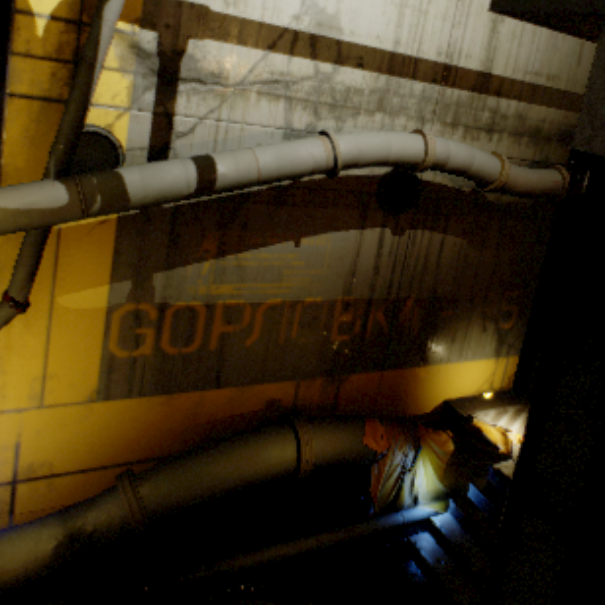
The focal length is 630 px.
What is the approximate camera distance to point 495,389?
42.6ft

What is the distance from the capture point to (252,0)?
26.0 ft

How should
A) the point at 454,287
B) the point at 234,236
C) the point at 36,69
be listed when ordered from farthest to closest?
the point at 454,287 > the point at 234,236 > the point at 36,69

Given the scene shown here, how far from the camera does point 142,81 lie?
7880 mm

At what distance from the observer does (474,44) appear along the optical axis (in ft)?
31.2

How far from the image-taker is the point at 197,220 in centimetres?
893

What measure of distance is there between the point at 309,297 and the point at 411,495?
379 cm

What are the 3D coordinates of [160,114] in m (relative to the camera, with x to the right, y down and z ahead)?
(-1.80, -2.45, 8.13)

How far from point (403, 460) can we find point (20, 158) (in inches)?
285

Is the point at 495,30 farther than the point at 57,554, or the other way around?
the point at 495,30

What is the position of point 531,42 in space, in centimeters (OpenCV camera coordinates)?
(398, -452, 994)

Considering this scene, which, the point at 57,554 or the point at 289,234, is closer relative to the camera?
the point at 57,554

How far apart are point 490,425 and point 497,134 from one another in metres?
5.31

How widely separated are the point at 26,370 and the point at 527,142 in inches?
340

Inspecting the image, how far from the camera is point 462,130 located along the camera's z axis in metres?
10.1

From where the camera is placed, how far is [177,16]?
7.70 m

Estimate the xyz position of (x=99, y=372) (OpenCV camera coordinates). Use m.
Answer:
(-2.68, 0.84, 9.31)

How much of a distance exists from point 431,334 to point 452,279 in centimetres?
110

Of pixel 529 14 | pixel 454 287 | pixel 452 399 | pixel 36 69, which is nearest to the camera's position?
pixel 529 14

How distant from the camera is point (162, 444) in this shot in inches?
401

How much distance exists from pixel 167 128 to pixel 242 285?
8.48 ft

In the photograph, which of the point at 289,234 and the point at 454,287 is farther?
the point at 454,287

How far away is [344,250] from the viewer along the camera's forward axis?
33.2ft
